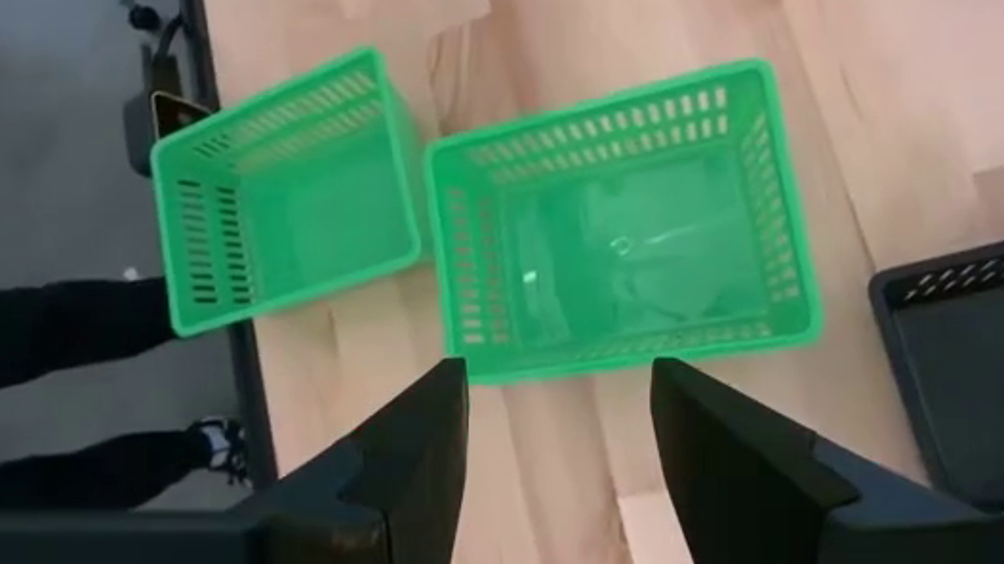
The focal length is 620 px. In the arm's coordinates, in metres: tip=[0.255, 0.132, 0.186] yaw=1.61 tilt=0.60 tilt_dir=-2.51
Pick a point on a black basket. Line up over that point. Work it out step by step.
Black basket: at (999, 315)
Where the gripper would land: (678, 363)
Gap right in the image ~ 0.129 m
Gap up in the image ~ 0.021 m
Image right, in the arm's axes = (cos(yaw), sin(yaw)) = (cos(1.61), sin(1.61)) = (-0.039, 0.999)
Image up, in the arm's axes = (-sin(yaw), cos(yaw)) = (-0.999, -0.039)
Move = gap right * image right + gap up * image up = 0.129 * (-0.039, 0.999) + 0.021 * (-0.999, -0.039) = (-0.026, 0.128) m
New position = tip + move = (0.255, 0.132) + (-0.026, 0.128) = (0.229, 0.260) m
Length of the move = sqrt((-0.026)**2 + 0.128**2) = 0.131 m
Lined up before moving (within 0.02 m)? 0.131 >= 0.02, so no
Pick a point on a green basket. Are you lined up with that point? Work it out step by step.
Green basket: at (622, 250)
Where the gripper would land: (678, 363)
Gap right in the image ~ -0.026 m
Gap up in the image ~ 0.056 m
Image right, in the arm's axes = (cos(yaw), sin(yaw)) = (cos(1.61), sin(1.61)) = (-0.039, 0.999)
Image up, in the arm's axes = (-sin(yaw), cos(yaw)) = (-0.999, -0.039)
Move = gap right * image right + gap up * image up = -0.026 * (-0.039, 0.999) + 0.056 * (-0.999, -0.039) = (-0.055, -0.028) m
New position = tip + move = (0.255, 0.132) + (-0.055, -0.028) = (0.200, 0.104) m
Length of the move = sqrt((-0.055)**2 + (-0.028)**2) = 0.062 m
Lined up (within 0.02 m)? 0.062 >= 0.02, so no
